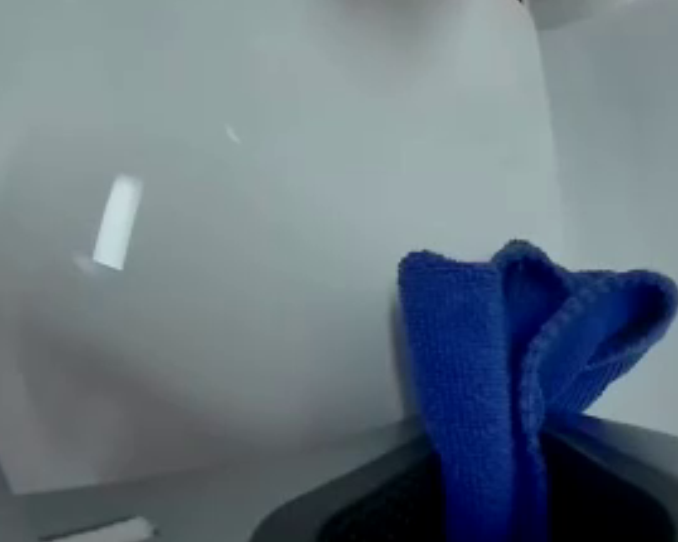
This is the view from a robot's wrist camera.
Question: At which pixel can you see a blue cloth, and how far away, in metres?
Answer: 512,422, 0.08 m

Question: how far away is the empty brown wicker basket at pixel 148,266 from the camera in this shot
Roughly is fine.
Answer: I'd need a view that shows the empty brown wicker basket, and this one doesn't.

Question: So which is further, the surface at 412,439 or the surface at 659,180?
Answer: The surface at 659,180 is the more distant one.

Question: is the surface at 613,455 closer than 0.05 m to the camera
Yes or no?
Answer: no

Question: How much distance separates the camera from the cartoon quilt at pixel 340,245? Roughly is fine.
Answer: No cartoon quilt in view, so I can't say.

